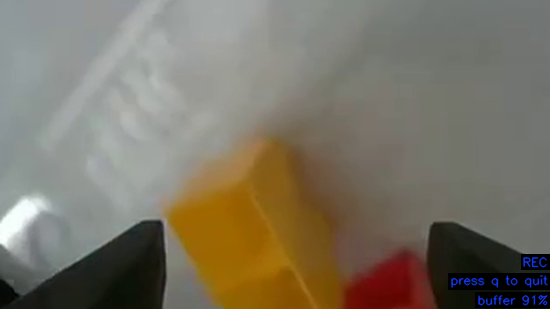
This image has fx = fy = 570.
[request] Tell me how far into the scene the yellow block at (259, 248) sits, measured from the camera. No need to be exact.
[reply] About 191 mm.
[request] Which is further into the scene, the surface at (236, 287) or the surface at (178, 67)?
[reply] That's the surface at (178, 67).
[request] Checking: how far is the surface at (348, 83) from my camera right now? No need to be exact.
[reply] About 224 mm.
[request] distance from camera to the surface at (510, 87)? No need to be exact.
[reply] Close to 213 mm.
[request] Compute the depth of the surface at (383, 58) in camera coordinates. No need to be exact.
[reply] The depth is 218 mm.
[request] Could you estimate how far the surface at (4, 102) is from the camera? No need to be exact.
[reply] 256 mm from the camera.
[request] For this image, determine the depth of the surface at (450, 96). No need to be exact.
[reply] The surface at (450, 96) sits about 218 mm away.
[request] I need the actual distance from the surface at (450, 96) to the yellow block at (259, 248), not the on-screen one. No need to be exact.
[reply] Looks like 93 mm.
